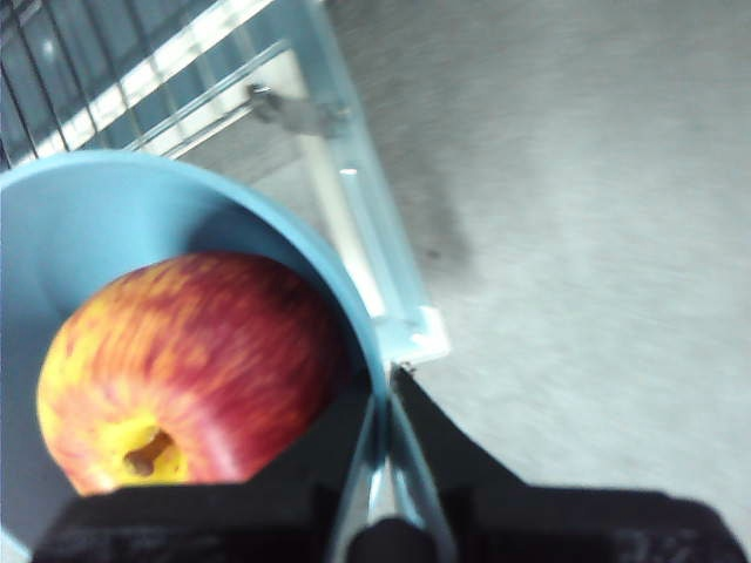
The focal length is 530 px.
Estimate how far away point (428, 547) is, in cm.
7.2
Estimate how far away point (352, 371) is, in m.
0.14
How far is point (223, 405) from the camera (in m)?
0.11
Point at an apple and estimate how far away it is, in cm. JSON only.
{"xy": [188, 370], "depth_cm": 11.0}
